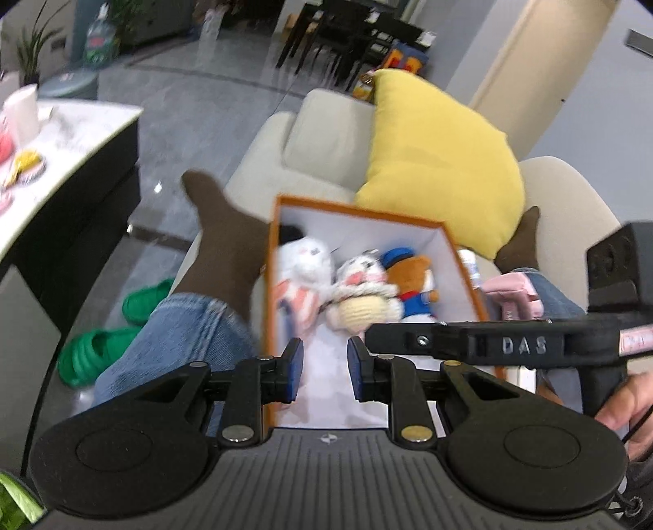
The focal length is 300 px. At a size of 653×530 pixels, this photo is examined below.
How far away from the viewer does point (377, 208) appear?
0.518 meters

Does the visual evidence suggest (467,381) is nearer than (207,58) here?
Yes

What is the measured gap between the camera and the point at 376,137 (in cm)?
53.6

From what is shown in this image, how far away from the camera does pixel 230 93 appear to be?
63.39 inches

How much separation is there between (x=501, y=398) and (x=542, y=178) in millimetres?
838

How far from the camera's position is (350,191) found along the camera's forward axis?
59.6cm

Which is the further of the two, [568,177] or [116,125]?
[568,177]

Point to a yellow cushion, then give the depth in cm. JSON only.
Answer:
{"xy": [441, 163], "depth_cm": 51.4}

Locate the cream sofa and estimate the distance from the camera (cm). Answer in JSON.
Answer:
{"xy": [318, 139], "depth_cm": 59.3}

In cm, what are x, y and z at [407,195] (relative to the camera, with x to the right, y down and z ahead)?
(13.9, -13.6, 50.5)

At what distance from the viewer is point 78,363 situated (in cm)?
47.5

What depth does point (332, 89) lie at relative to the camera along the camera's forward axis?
224.3cm

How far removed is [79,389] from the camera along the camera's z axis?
50.0cm

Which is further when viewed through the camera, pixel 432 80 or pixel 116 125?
pixel 432 80

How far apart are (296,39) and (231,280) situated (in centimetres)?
298.6

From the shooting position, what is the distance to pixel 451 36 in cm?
162.8

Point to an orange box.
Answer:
(274,261)

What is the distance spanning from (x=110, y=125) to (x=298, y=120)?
0.426 m

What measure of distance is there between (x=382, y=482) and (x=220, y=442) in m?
0.035

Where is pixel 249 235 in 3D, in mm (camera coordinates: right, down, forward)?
(-99, -48, 374)
